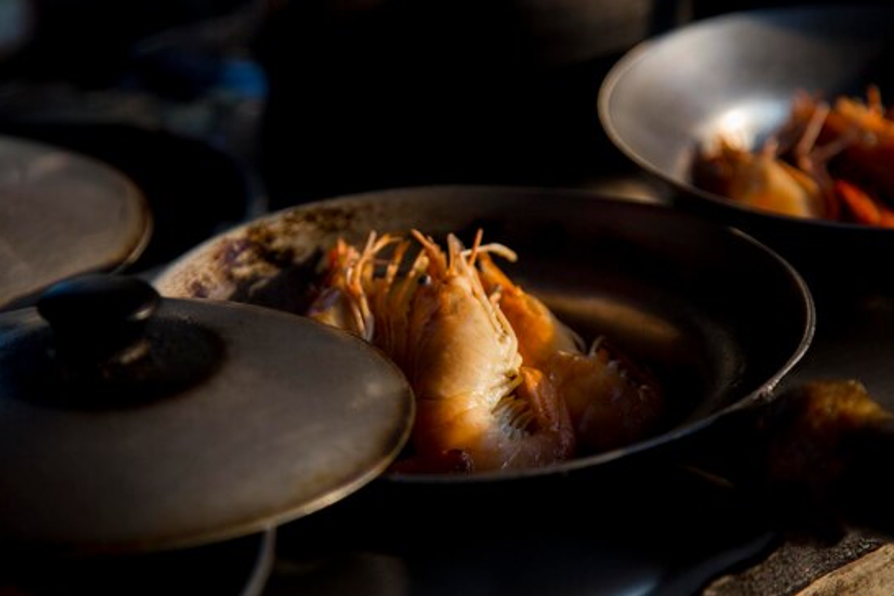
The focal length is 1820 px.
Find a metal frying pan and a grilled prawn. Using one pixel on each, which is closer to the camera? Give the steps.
Metal frying pan: at (573, 270), depth ~ 74.7 cm
Grilled prawn: at (457, 361), depth ~ 65.5 cm
Depths: 65.5 < 74.7
Closer: grilled prawn
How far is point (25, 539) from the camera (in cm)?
50.3
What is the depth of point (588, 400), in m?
0.664
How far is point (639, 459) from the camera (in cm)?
57.1
